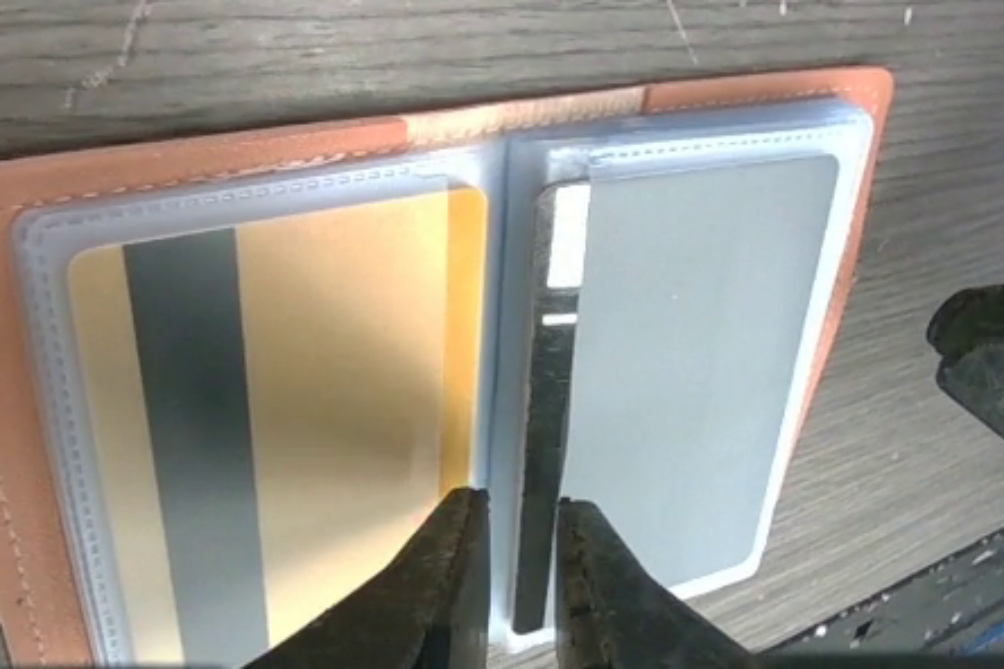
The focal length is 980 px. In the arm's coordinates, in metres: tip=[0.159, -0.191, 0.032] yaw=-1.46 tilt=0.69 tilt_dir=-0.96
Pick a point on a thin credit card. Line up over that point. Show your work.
Thin credit card: pixel (277, 333)
Spot straight below the gripper: (475, 474)
Offset right in the image ≈ -0.029 m
Offset up in the image ≈ 0.035 m
Image right, in the arm's axes = (cos(yaw), sin(yaw)) = (cos(-1.46), sin(-1.46)) = (0.111, -0.994)
Image up, in the arm's axes = (-sin(yaw), cos(yaw)) = (0.994, 0.111)
Move = offset right · image right + offset up · image up = -0.029 · (0.111, -0.994) + 0.035 · (0.994, 0.111) = (0.032, 0.033) m
Target = tip + move = (0.159, -0.191) + (0.032, 0.033) = (0.191, -0.158) m
Distance to move = √(0.032² + 0.033²) = 0.046 m
Lined up before the move (within 0.02 m)? 0.046 ≥ 0.02, so no
